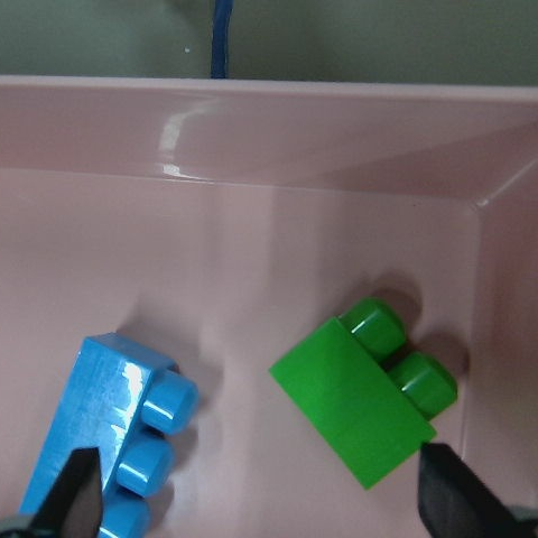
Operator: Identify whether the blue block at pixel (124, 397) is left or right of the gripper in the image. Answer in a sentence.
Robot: Aligning the TCP with the blue block at pixel (124, 397) requires a shift to the left.
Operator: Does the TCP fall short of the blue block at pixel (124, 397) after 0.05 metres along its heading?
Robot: yep
